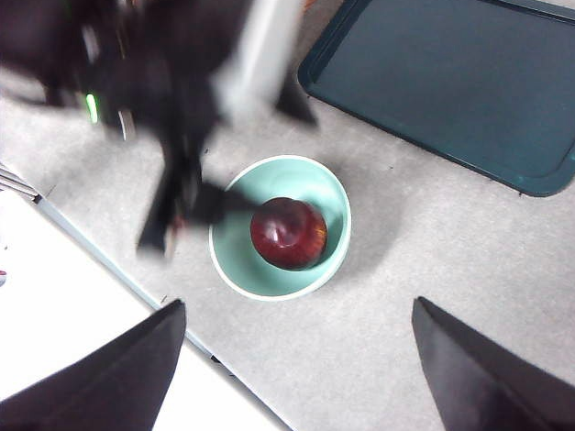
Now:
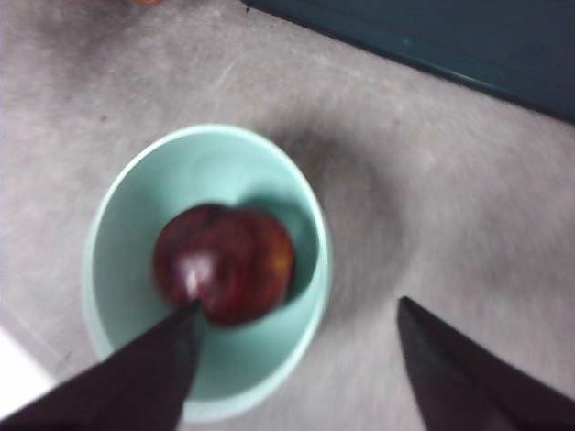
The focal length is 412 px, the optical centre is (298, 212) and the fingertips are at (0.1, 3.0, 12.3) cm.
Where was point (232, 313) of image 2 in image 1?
[294, 253]
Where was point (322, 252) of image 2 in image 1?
[344, 232]
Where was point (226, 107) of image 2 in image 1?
[289, 151]
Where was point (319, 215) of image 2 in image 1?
[347, 210]
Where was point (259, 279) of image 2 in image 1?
[311, 237]
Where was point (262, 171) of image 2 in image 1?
[313, 184]
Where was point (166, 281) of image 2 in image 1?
[259, 235]
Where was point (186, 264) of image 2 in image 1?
[272, 224]
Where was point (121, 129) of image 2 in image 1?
[219, 158]
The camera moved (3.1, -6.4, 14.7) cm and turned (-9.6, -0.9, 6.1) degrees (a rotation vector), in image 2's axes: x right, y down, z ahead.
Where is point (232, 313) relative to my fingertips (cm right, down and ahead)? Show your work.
In image 1: (294, 253)
Lens distortion: small
Corrected for the turn = (294, 253) rotated by (9.6, 0.9, -6.1) degrees = (301, 184)
Disparity in y = 184 - 313 = -129 px
Pixels from centre = 184 - 212 = -28 px
Depth = (focal length × move down - pixels from centre × move ahead) / disparity = (412 × (-6.4) - (-28) × 14.7) / (-129) = (-2636.8 - (-411.6)) / (-129) = -2225.2 / (-129) = 17.2 cm
Right of the camera = (x - centre x) × depth / focal length = (232 - 298) × 17.2 / 412 = -2.8 cm
Down from the camera = (y - centre y) × depth / focal length = (313 - 212) × 17.2 / 412 = 4.2 cm
From the fingertips = (right, down, depth) - fingertips = (-2.8, 4.2, 17.2) - (0.1, 3.0, 12.3) = (-2.9, 1.2, 4.9) cm
Between the fingers? no
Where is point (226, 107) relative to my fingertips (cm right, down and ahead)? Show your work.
In image 1: (289, 151)
Lens distortion: small
Corrected for the turn = (289, 151) rotated by (9.6, 0.9, -6.1) degrees = (285, 79)
Disparity in x = 285 - 226 = 59 px
Pixels from centre = 285 - 298 = -13 px
Depth = (focal length × move right - pixels from centre × move ahead) / disparity = (412 × 3.1 - (-13) × 14.7) / 59 = (1277.2 - (-191.1)) / 59 = 1468.3 / 59 = 24.9 cm
Right of the camera = (x - centre x) × depth / focal length = (226 - 298) × 24.9 / 412 = -4.4 cm
Down from the camera = (y - centre y) × depth / focal length = (107 - 212) × 24.9 / 412 = -6.3 cm
From the fingertips = (right, down, depth) - fingertips = (-4.4, -6.3, 24.9) - (0.1, 3.0, 12.3) = (-4.5, -9.3, 12.6) cm
Between the fingers? no
